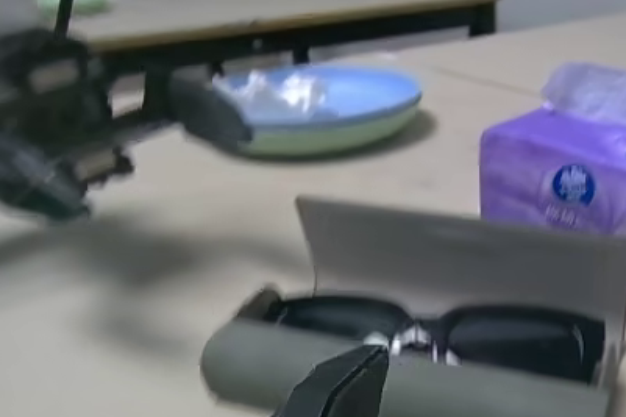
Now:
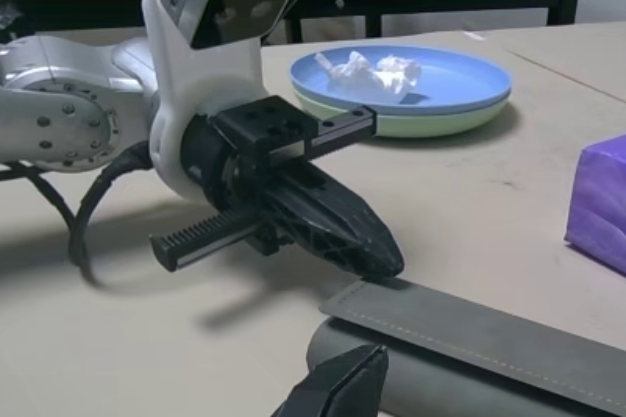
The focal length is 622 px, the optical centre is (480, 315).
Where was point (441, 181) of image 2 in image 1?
[355, 190]
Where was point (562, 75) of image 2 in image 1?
[479, 80]
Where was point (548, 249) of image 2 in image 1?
hidden
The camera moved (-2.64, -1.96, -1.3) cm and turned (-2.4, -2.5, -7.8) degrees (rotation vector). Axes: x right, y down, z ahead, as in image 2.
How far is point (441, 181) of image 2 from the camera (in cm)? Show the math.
Same point in image 1: (355, 190)
Lens distortion: small
With the camera's turn undone = (355, 190) rotated by (2.4, 2.5, 7.8) degrees = (402, 150)
Shift in x = 402 - 441 = -39 px
Pixels from centre = 402 - 480 = -78 px
Depth = (focal length * move right - pixels from centre * move ahead) / shift = (622 * (-2.64) - (-78) * (-1.3)) / (-39) = (-1642.08 - 101.4) / (-39) = -1743.48 / (-39) = 44.7 cm
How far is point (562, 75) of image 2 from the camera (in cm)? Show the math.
Same point in image 1: (479, 80)
Lens distortion: small
With the camera's turn undone = (479, 80) rotated by (2.4, 2.5, 7.8) degrees = (541, 53)
Shift in y = 53 - 75 = -22 px
Pixels from centre = 53 - 315 = -262 px
Depth = (focal length * move down - pixels from centre * move ahead) / shift = (622 * (-1.96) - (-262) * (-1.3)) / (-22) = (-1219.12 - 340.6) / (-22) = -1559.72 / (-22) = 70.9 cm
